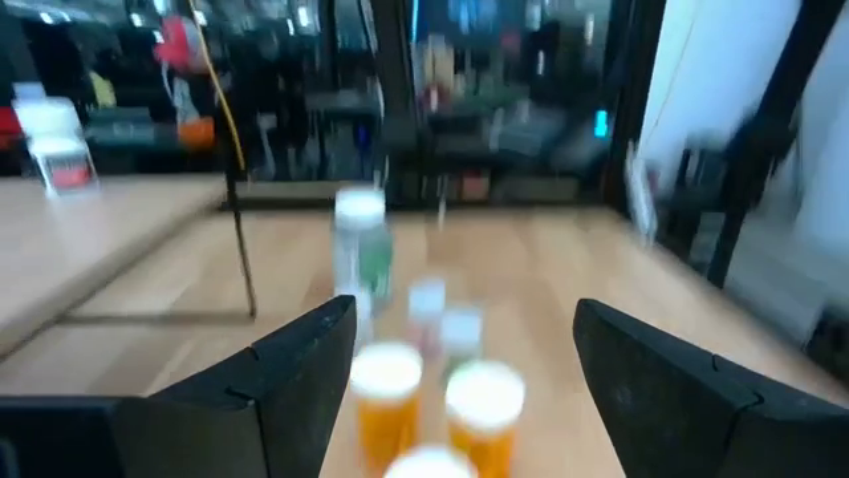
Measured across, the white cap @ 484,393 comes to 4.4 centimetres.
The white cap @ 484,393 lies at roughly 24.3 centimetres from the camera.
